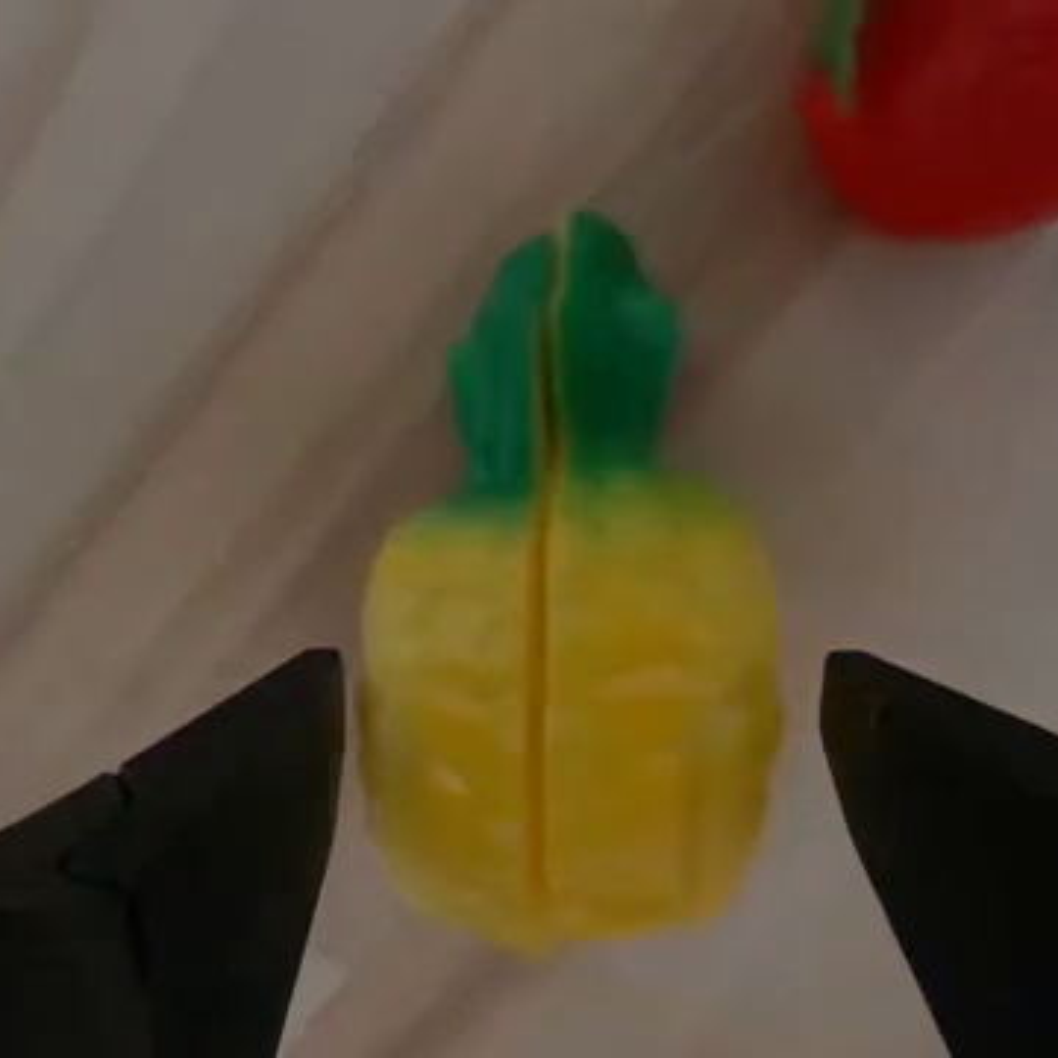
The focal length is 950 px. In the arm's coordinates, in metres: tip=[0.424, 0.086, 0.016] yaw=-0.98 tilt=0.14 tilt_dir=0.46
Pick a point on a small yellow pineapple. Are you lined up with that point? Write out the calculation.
Small yellow pineapple: pixel (568, 606)
Where the gripper would land: (588, 703)
Offset right in the picture ≈ -0.004 m
Offset up in the picture ≈ 0.016 m
Picture right, in the arm's axes = (cos(yaw), sin(yaw)) = (cos(-0.98), sin(-0.98)) = (0.557, -0.830)
Picture up, in the arm's axes = (-sin(yaw), cos(yaw)) = (0.830, 0.557)
Move = offset right × picture right + offset up × picture up = -0.004 × (0.557, -0.830) + 0.016 × (0.830, 0.557) = (0.011, 0.012) m
Goal = tip + move = (0.424, 0.086) + (0.011, 0.012) = (0.435, 0.098) m
Length of the move = √(0.011² + 0.012²) = 0.016 m
Lined up (within 0.02 m)? 0.016 < 0.02, so yes
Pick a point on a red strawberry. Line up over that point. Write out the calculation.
Red strawberry: pixel (980, 104)
Where the gripper would land: (588, 703)
Offset right in the picture ≈ 0.035 m
Offset up in the picture ≈ 0.063 m
Picture right, in the arm's axes = (cos(yaw), sin(yaw)) = (cos(-0.98), sin(-0.98)) = (0.557, -0.830)
Picture up, in the arm's axes = (-sin(yaw), cos(yaw)) = (0.830, 0.557)
Move = offset right × picture right + offset up × picture up = 0.035 × (0.557, -0.830) + 0.063 × (0.830, 0.557) = (0.072, 0.006) m
Goal = tip + move = (0.424, 0.086) + (0.072, 0.006) = (0.496, 0.092) m
Length of the move = √(0.072² + 0.006²) = 0.072 m
Lined up before the move (within 0.02 m)? 0.072 ≥ 0.02, so no
